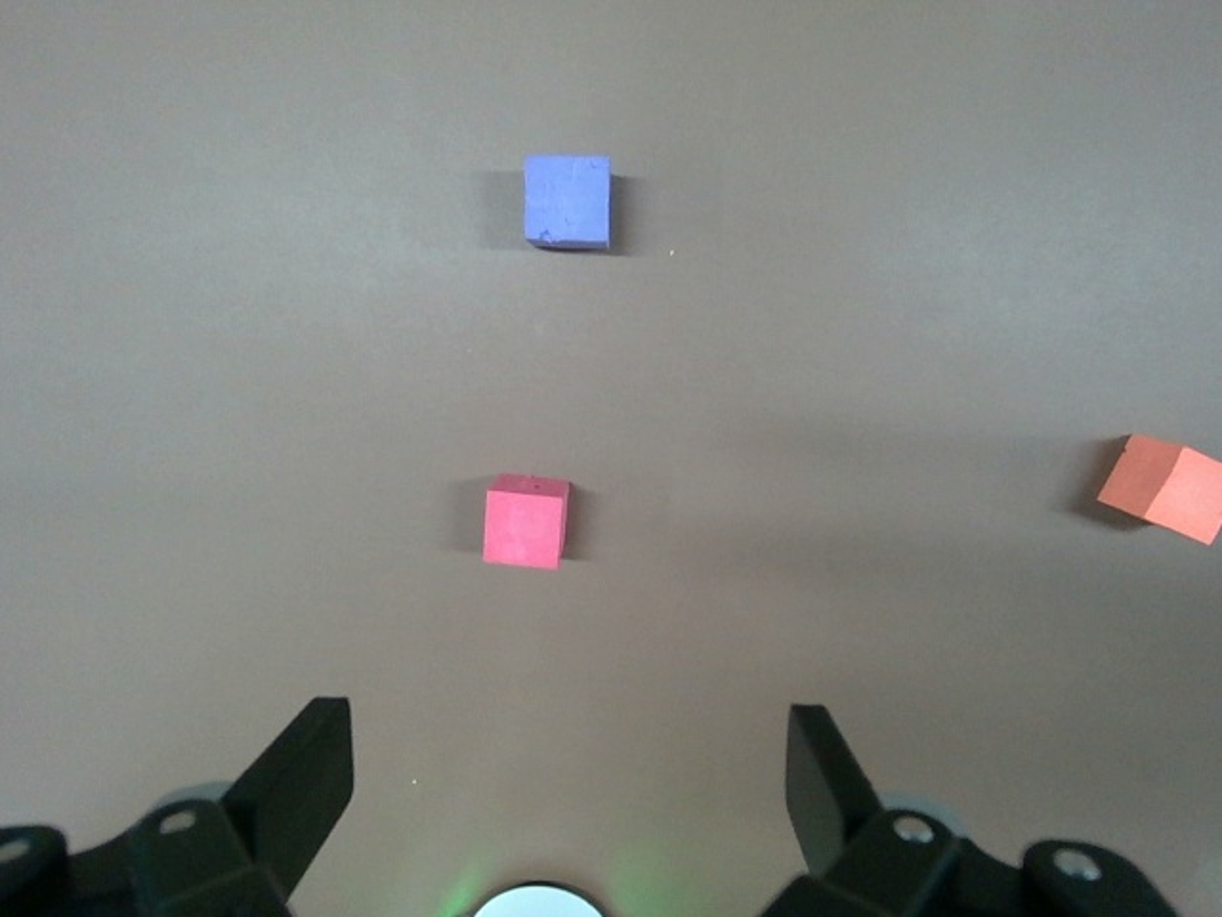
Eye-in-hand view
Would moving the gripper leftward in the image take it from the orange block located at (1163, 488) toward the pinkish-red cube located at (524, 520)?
Yes
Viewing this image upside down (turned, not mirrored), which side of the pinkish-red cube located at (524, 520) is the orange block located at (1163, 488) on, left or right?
Left
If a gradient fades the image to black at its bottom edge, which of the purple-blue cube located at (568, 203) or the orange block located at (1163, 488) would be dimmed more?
The orange block
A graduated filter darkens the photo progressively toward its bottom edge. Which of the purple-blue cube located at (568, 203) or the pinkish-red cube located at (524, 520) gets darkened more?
The pinkish-red cube
